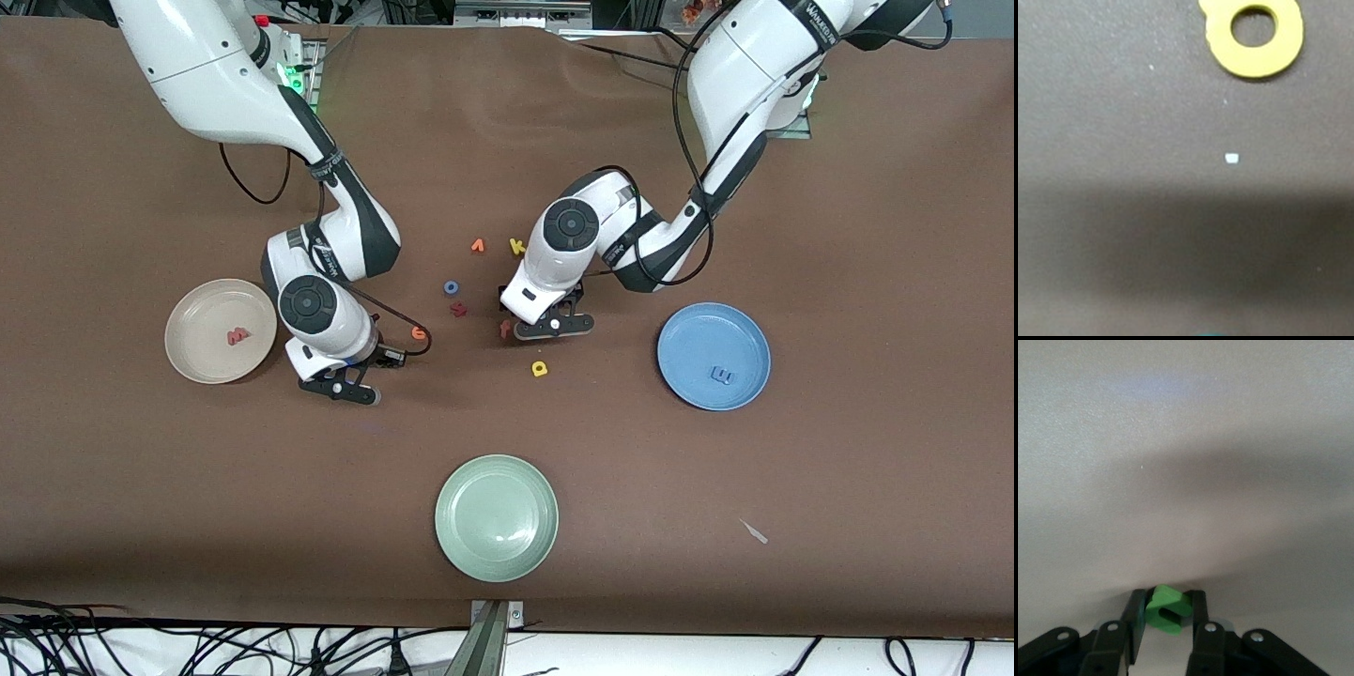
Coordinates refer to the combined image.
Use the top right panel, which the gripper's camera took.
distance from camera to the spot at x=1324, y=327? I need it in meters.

Approx. 0.159 m.

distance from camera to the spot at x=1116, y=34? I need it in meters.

Approx. 0.152 m.

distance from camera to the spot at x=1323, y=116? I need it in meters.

Approx. 0.151 m.

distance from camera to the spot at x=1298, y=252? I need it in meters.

Approx. 0.156 m.

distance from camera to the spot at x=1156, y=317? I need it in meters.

Approx. 0.160 m.

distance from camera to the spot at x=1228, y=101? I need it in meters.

Approx. 0.152 m.

